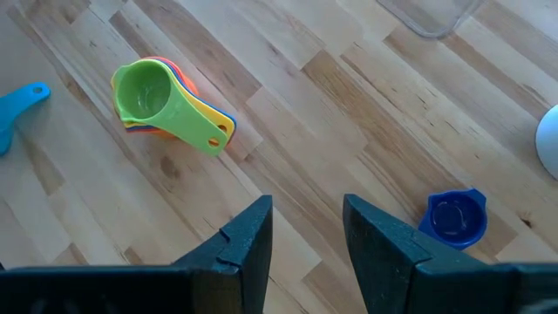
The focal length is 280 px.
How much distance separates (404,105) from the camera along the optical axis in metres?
0.32

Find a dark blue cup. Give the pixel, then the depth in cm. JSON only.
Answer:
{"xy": [455, 216], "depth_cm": 28.6}

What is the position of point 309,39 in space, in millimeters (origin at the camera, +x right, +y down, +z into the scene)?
(31, -144, 344)

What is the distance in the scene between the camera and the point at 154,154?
0.35 meters

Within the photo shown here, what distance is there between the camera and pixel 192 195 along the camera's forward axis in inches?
13.44

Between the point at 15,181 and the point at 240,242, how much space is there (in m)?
0.47

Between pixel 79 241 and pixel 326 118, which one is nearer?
pixel 326 118

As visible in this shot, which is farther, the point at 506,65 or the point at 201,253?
the point at 506,65

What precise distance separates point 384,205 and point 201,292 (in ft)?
0.98

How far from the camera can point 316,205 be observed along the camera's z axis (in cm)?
31.9

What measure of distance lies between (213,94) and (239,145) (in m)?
0.07

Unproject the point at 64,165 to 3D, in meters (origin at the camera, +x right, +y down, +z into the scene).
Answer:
(-0.292, 0.010, 0.372)

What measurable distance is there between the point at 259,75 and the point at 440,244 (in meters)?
0.31

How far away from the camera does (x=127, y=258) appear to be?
343mm

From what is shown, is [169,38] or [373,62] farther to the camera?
[169,38]

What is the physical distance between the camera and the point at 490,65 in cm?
31.0

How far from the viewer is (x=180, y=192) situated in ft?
1.13

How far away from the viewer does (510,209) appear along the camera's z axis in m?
0.29
